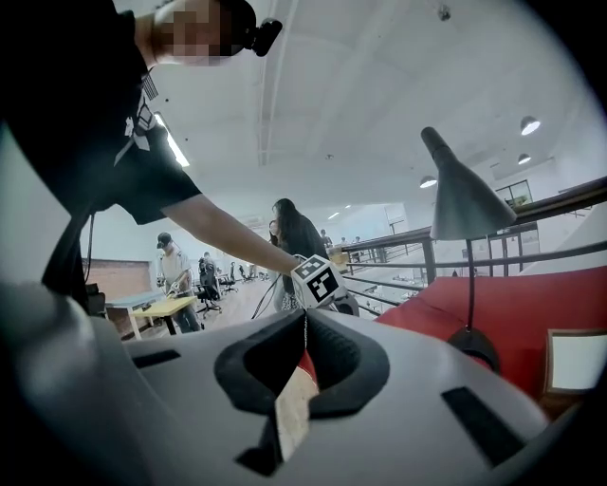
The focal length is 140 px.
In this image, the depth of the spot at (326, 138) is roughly 3.145 meters.
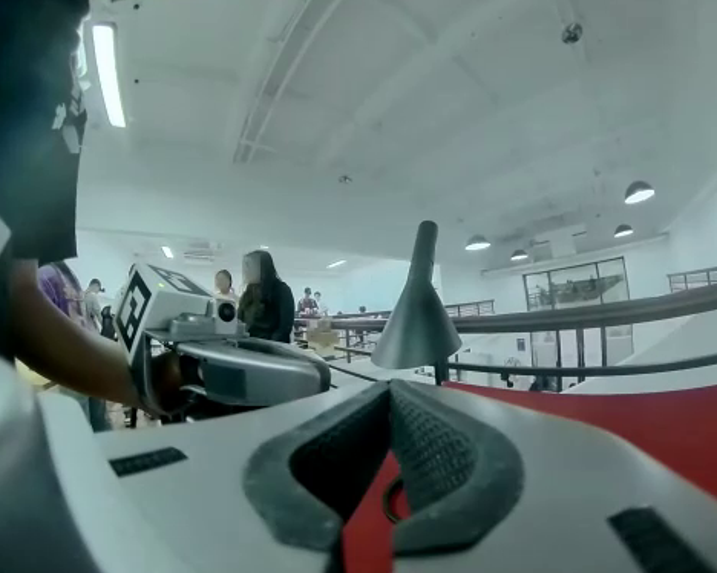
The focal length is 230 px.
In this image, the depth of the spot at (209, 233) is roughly 3.591 meters.
